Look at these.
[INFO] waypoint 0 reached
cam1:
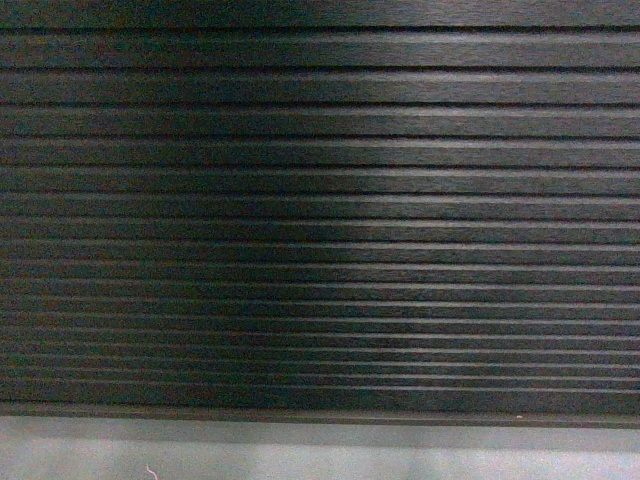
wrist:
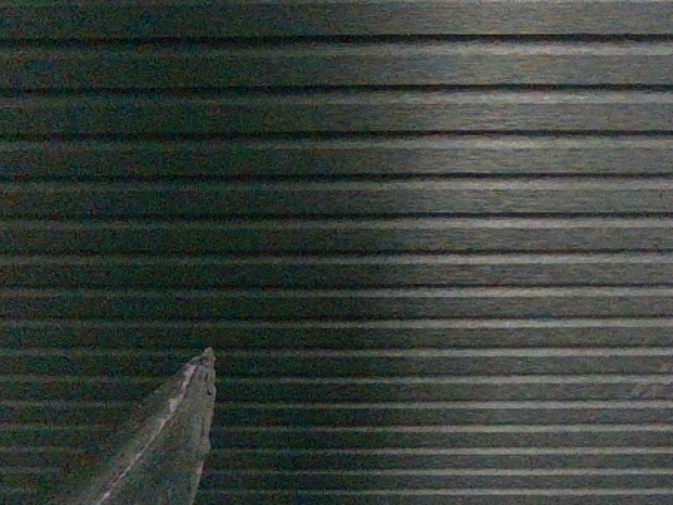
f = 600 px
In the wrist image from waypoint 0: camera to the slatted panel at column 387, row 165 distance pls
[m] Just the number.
0.294

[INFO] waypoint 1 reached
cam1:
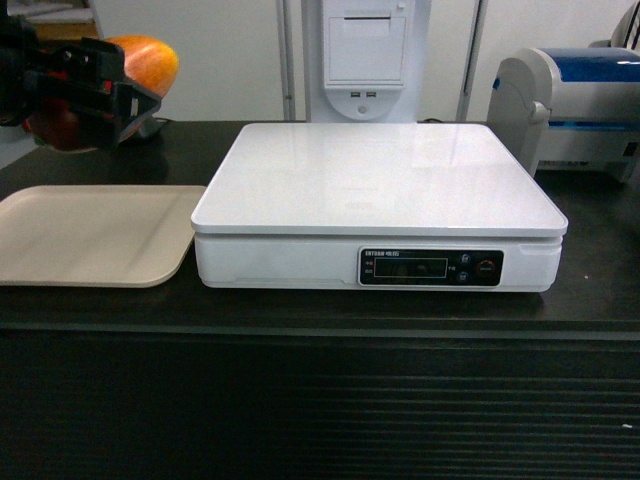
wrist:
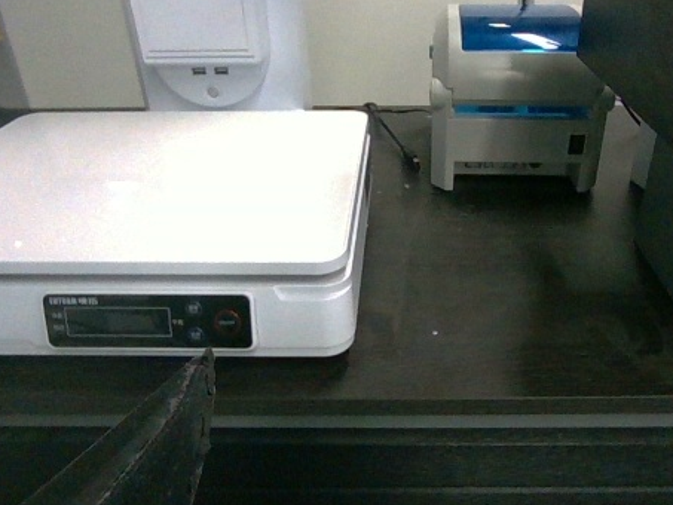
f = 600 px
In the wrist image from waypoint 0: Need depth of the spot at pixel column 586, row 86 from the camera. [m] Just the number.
0.265

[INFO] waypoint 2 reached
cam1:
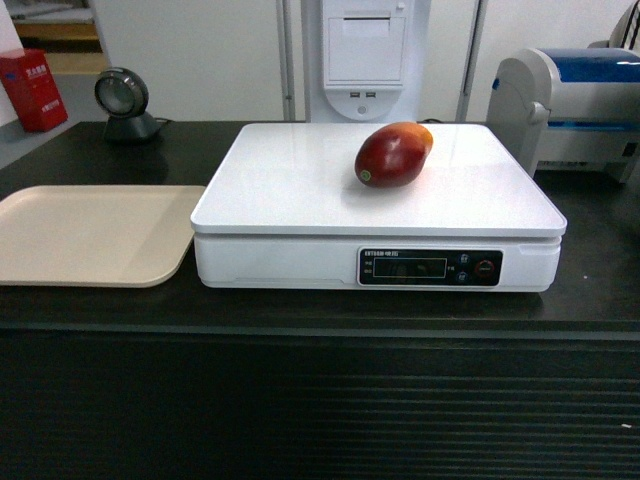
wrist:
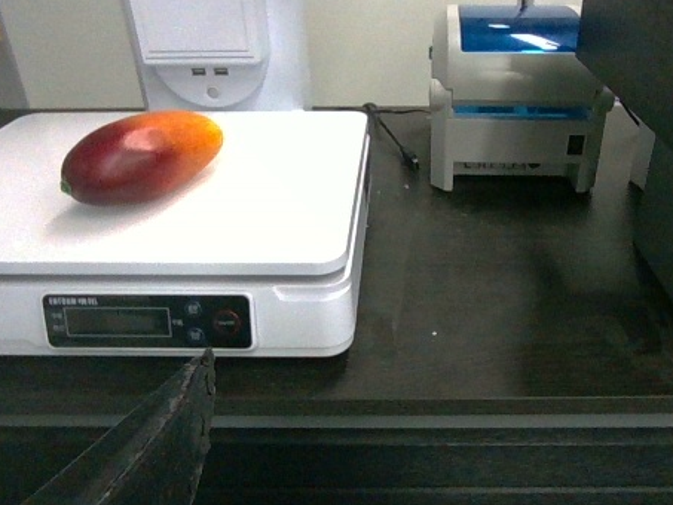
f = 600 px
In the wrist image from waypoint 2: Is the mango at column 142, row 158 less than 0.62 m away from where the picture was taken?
Yep.

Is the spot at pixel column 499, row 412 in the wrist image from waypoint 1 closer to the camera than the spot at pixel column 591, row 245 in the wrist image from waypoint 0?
Nope.

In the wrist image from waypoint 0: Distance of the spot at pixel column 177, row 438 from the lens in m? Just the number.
0.089

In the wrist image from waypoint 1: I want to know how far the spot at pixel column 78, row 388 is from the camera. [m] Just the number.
0.407

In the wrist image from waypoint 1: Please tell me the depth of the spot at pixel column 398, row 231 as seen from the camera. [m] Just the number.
0.576

